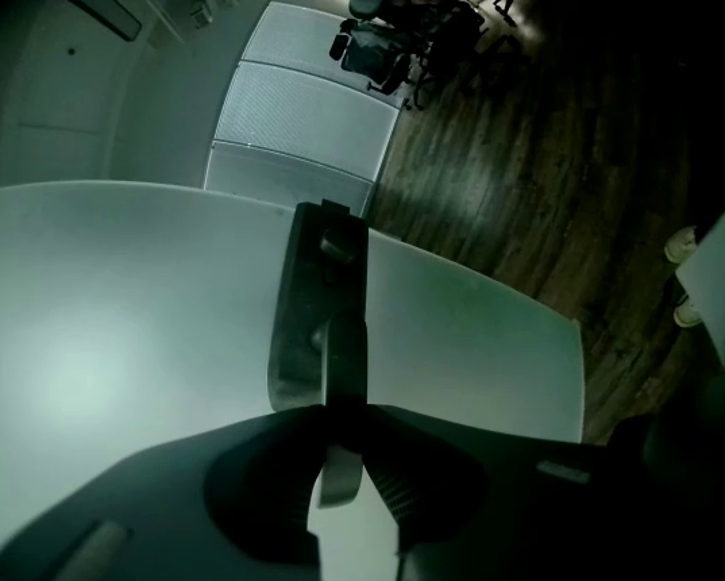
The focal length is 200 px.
* **point [475, 224]–point [405, 188] distance (metres):** 1.12
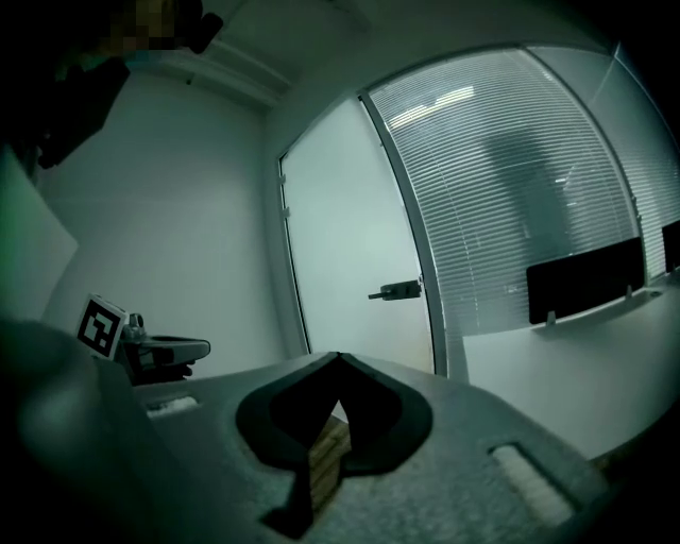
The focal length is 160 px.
* **the handle near [395, 289]–point [279, 216] distance (metres):** 1.07
